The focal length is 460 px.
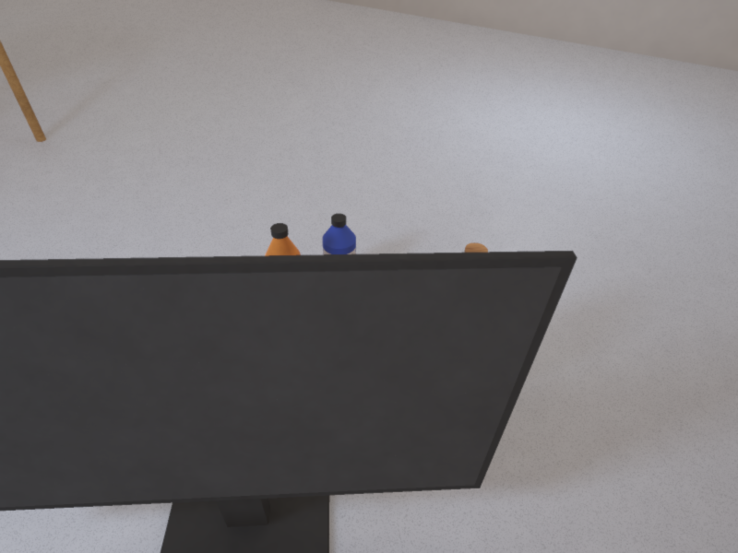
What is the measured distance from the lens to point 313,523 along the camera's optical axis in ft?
2.082

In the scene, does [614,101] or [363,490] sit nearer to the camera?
[363,490]

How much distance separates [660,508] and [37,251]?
130.6cm

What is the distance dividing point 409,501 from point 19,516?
1.775 ft

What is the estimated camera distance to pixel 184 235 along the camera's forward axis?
1.123 meters

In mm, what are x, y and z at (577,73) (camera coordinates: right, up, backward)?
(930, 910, -2077)

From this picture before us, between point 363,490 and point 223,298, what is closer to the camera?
point 223,298

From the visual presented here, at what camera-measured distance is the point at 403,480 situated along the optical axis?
0.542 meters

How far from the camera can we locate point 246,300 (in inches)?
13.11

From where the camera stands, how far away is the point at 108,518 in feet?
2.108

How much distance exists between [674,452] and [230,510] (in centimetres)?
67.9

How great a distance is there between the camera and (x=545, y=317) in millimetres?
365

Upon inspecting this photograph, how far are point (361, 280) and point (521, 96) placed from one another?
5.898ft

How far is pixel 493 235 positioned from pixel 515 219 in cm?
10.0

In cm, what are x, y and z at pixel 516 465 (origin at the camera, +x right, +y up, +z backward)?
(22.6, -29.1, -71.4)

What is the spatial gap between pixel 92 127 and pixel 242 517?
1.451 meters

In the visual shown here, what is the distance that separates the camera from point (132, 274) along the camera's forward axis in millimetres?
311

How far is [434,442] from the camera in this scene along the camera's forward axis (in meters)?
0.487

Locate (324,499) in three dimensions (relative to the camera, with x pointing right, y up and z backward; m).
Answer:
(-0.064, -0.316, -0.660)

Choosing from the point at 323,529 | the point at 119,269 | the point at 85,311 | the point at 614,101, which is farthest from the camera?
the point at 614,101

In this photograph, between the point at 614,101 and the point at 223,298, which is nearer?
the point at 223,298

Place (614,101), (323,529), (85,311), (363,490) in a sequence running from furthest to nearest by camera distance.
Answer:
1. (614,101)
2. (323,529)
3. (363,490)
4. (85,311)

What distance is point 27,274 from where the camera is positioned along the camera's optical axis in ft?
1.004
